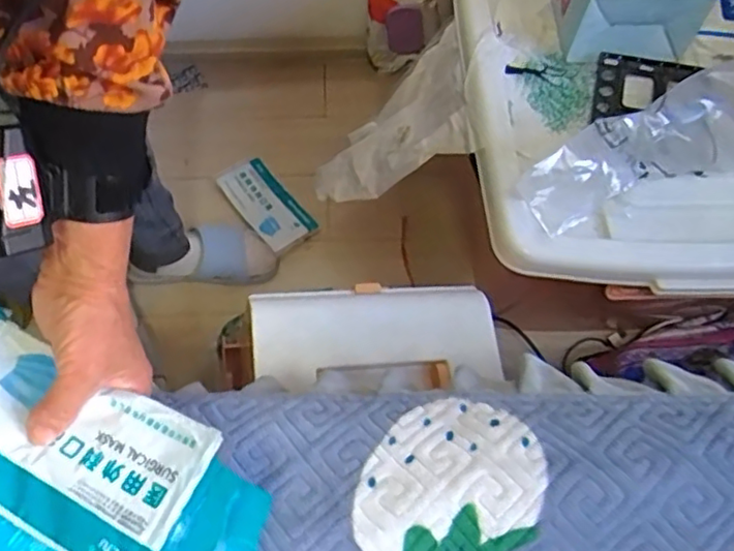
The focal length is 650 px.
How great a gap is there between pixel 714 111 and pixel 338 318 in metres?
0.483

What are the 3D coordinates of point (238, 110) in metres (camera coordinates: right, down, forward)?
(-0.259, -0.333, 1.270)

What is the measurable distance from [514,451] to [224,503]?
200mm

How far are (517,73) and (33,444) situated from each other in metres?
0.675

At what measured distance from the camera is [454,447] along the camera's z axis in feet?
1.501

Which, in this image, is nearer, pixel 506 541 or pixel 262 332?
pixel 506 541

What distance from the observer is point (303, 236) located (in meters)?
1.094

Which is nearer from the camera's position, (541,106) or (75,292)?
(75,292)

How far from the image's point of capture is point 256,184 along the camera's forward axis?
3.738ft

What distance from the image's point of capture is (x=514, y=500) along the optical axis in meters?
0.429

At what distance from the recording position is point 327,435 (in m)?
0.466

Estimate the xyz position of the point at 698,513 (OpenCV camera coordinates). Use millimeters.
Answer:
(212, 152, 436)

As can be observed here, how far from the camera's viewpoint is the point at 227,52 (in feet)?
4.143

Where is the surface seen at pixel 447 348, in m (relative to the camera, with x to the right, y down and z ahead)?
(0.087, 0.080, 0.721)

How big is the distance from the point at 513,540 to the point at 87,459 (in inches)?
10.52

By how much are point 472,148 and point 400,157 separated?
0.157 meters

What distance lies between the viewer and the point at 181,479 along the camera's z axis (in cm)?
37.6

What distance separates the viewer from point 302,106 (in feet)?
4.128

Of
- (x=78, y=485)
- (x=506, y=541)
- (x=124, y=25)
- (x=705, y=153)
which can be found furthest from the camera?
(x=705, y=153)

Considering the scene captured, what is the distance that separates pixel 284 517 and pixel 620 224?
513mm

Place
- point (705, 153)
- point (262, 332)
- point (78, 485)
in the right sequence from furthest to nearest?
point (705, 153) > point (262, 332) > point (78, 485)

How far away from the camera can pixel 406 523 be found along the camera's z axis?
0.421 metres

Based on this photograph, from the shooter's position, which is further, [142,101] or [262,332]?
[262,332]
